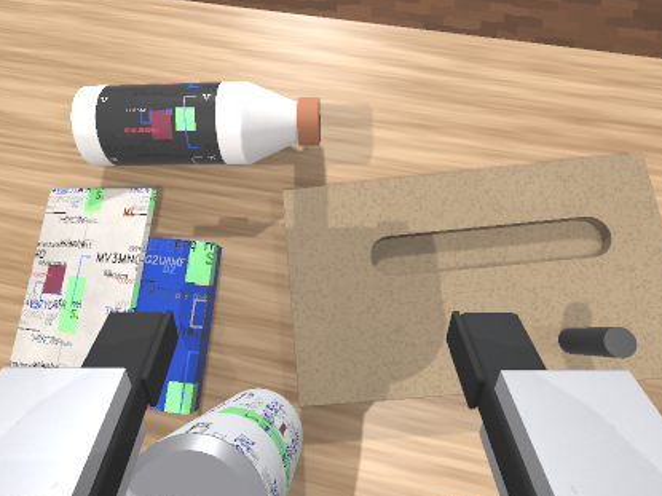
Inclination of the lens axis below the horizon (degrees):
79
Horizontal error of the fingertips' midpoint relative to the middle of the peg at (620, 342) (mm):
136
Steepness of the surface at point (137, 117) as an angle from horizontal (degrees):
15
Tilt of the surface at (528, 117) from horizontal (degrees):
0
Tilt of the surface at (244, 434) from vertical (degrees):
0
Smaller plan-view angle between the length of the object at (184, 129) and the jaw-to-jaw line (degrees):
1
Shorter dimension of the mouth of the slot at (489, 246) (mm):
24
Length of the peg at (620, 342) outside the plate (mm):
45
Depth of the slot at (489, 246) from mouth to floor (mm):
10
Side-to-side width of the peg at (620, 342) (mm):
14
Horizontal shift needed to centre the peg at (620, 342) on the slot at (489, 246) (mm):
67
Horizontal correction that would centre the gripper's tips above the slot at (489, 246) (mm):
107
